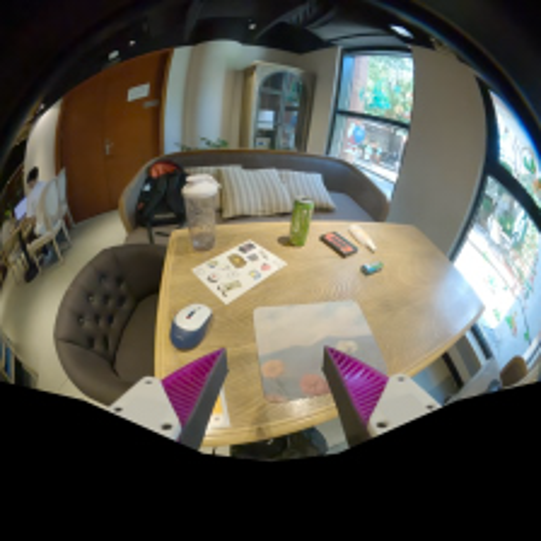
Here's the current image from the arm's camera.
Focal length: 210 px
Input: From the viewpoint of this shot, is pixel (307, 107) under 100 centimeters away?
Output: no
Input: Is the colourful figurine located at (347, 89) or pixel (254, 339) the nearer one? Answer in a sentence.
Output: This image doesn't seem to have a colourful figurine in it.
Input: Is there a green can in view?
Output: yes
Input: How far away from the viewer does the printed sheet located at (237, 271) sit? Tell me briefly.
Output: About 54.7 centimeters from the camera.
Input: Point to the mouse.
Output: (189, 317)
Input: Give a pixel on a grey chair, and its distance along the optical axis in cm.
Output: (102, 303), 57.2 centimeters
